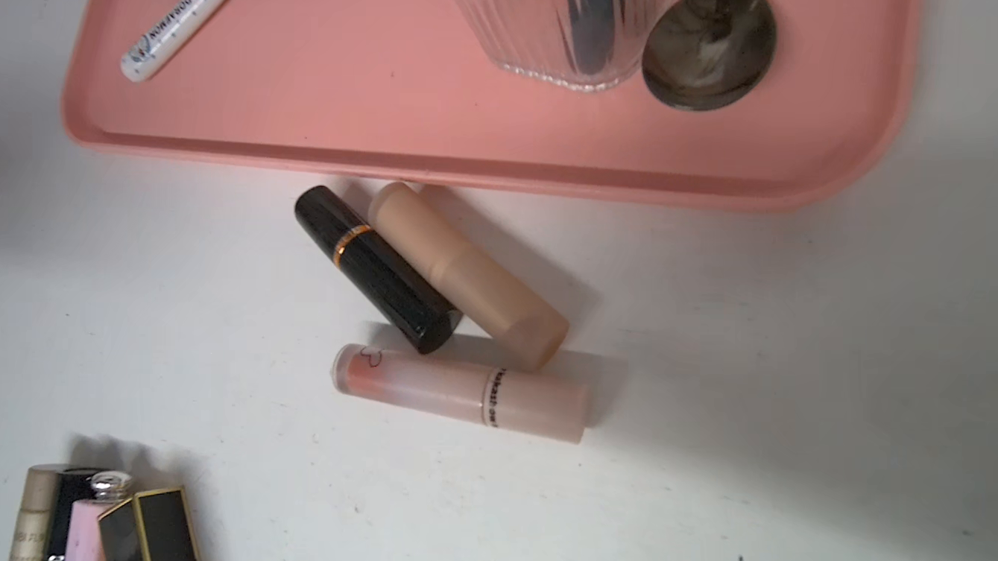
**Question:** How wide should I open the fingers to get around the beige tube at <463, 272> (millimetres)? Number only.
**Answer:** 19

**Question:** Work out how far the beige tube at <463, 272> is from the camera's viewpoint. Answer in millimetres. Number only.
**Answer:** 173

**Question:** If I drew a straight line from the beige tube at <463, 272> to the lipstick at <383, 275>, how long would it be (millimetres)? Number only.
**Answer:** 31

